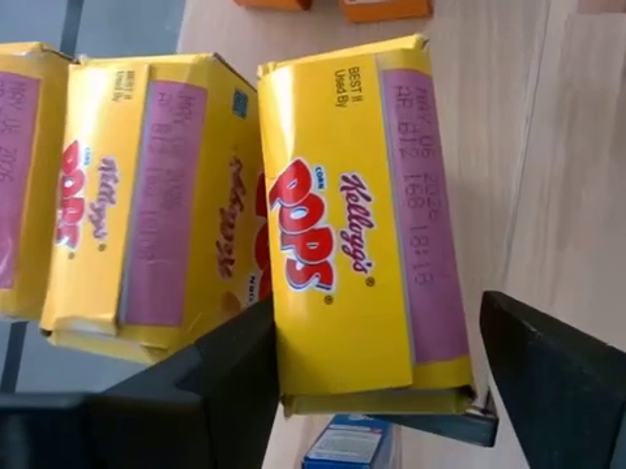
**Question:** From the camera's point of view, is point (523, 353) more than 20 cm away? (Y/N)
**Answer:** N

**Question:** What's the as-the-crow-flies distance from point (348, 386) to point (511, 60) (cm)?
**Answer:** approximately 17.2 cm

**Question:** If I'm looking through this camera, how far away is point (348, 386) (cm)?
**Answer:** approximately 8.4 cm

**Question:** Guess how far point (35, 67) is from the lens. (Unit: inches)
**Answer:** approximately 4.5 in

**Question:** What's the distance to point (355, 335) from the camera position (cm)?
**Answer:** approximately 8.5 cm

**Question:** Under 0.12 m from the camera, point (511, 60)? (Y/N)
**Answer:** N

